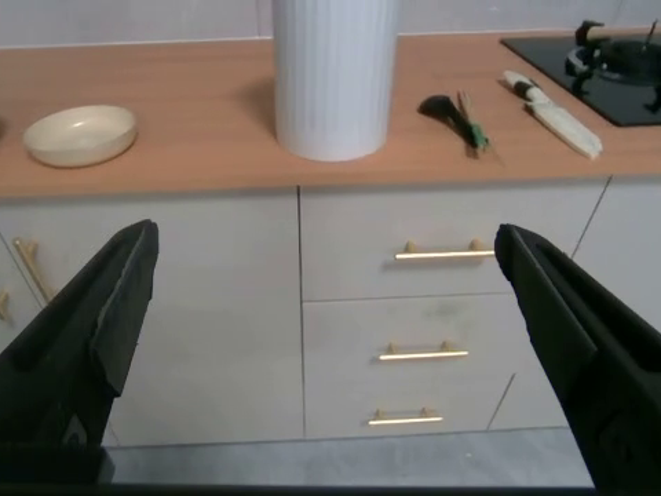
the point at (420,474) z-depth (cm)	101.4
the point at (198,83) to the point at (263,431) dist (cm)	74.2
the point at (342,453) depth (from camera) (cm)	103.7
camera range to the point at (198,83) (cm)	73.6
